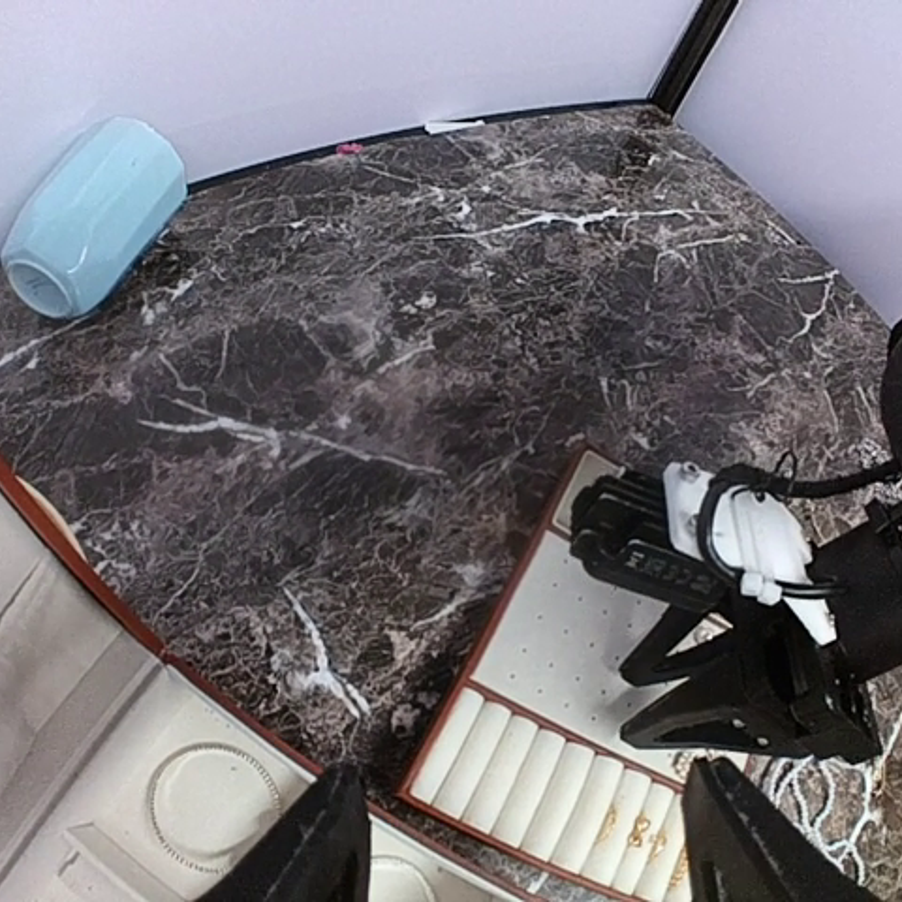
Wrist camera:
tcp to the cream-lined tray at (523, 765) along the approach axis, how far
(Unit: inches)
Answer:
4.7 inches ahead.
